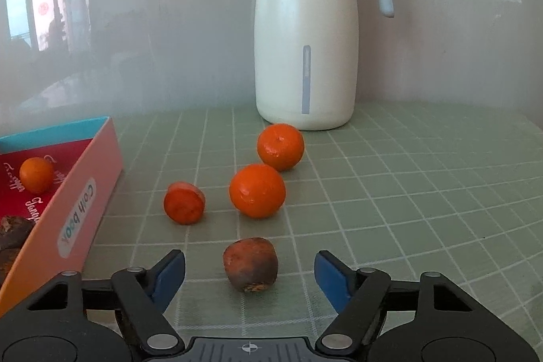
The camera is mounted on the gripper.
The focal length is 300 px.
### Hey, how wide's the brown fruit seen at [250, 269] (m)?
Approximately 0.029 metres

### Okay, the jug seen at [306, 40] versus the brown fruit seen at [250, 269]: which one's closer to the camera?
The brown fruit

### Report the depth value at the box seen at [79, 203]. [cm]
Approximately 18.2 centimetres

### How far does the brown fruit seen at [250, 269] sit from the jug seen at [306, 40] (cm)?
Approximately 24.4 centimetres

